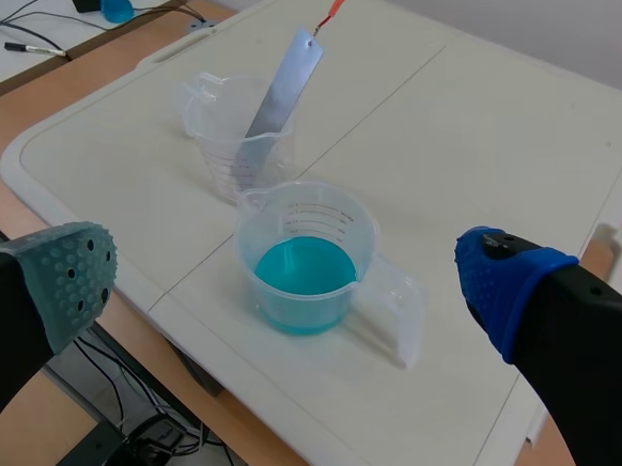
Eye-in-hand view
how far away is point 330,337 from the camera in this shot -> 322 millimetres
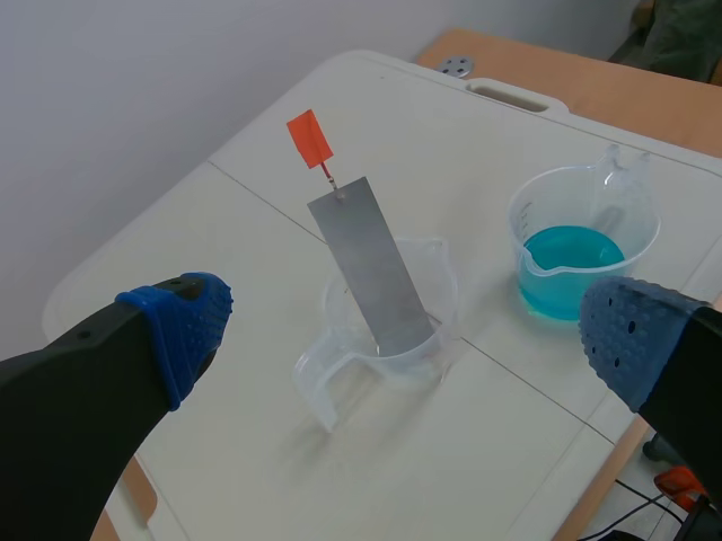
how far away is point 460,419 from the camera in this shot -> 327 millimetres
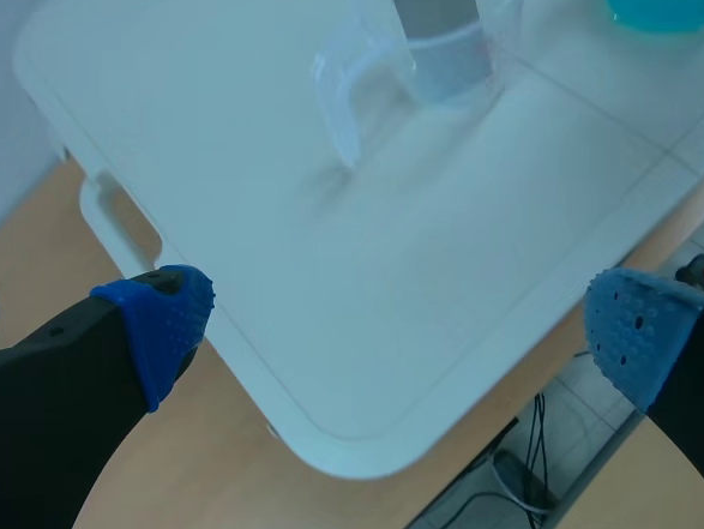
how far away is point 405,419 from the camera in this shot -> 265 millimetres
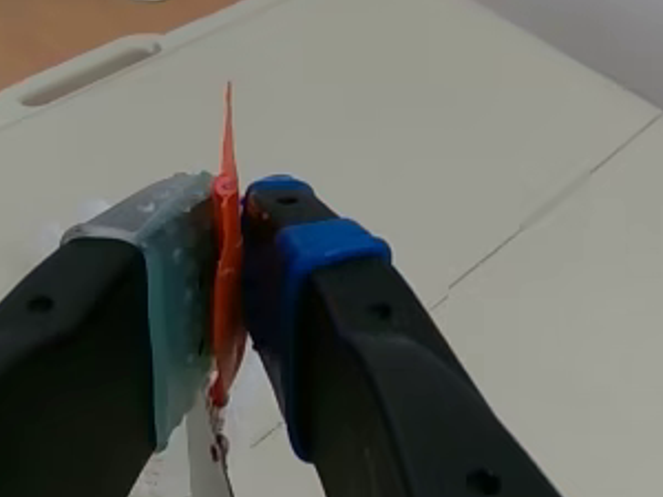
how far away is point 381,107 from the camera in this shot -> 561 millimetres
